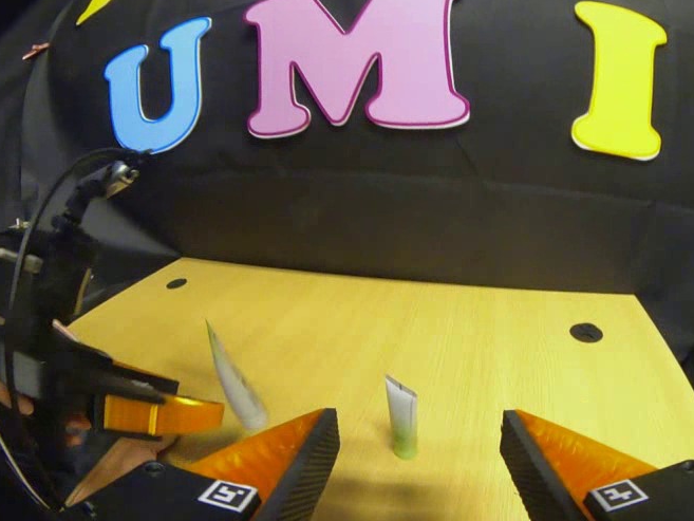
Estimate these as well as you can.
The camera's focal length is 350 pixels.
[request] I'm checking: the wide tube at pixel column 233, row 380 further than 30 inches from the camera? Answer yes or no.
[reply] no
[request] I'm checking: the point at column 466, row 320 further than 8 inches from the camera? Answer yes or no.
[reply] yes
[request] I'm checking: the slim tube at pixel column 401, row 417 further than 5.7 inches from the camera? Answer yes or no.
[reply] yes
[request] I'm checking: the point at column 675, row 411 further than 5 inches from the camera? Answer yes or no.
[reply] yes
